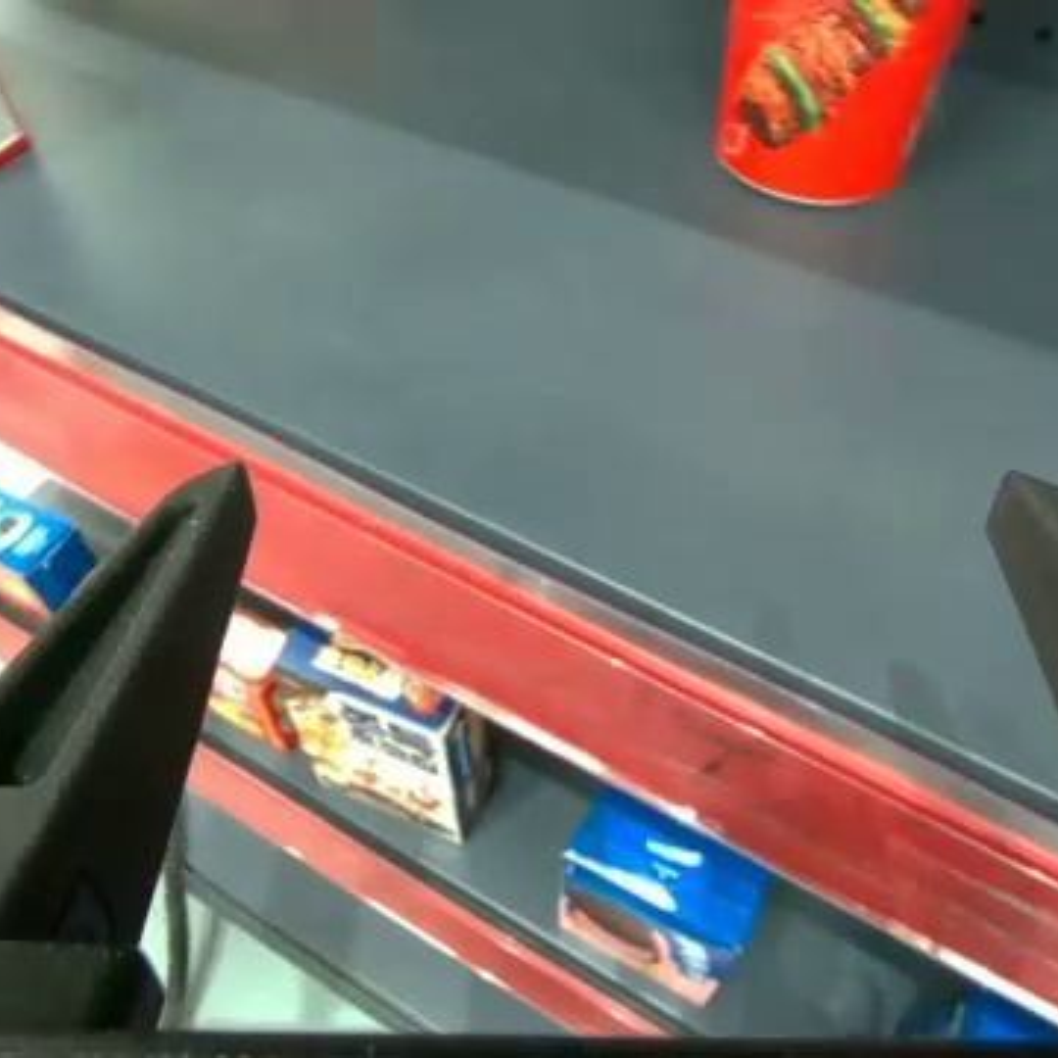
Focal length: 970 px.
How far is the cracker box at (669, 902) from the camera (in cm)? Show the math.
Physical size ~ 9.3 cm
Edges: (571, 846), (745, 945)
Apparent size = sqrt((745 - 571)**2 + (945 - 846)**2) = 200 px
Distance from the camera = focal length * physical size / apparent size = 970 * 9.3 / 200 = 45.1 cm
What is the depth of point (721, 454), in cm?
28.5
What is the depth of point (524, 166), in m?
0.357
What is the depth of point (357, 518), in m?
0.283
